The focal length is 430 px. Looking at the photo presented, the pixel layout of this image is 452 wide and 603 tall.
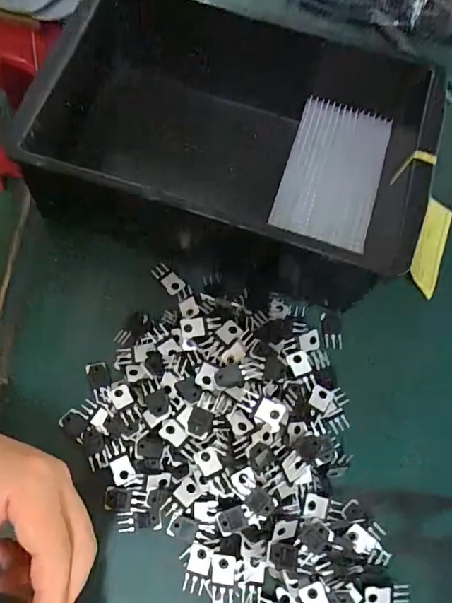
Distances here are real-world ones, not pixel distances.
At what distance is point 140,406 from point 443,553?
0.236 m

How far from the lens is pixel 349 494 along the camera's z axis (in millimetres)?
319

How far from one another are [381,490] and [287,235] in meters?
0.199

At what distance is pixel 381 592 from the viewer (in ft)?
0.941

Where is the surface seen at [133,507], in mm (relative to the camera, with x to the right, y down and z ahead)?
(-66, 147, 280)

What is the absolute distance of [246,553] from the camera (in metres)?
0.275

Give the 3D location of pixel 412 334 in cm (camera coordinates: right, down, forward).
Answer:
(14.7, 3.4, 38.0)

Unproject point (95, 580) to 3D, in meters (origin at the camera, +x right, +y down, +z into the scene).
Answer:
(-0.091, 0.195, 0.265)

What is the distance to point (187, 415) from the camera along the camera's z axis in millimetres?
295

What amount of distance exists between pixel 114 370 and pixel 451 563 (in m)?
0.276

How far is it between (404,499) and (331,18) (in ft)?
1.627

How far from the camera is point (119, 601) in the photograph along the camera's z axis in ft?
0.856

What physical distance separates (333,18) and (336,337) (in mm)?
373

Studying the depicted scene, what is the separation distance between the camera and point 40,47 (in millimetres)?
835

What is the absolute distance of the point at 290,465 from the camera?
0.960 feet

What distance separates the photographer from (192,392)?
298 millimetres

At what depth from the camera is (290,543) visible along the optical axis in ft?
0.904
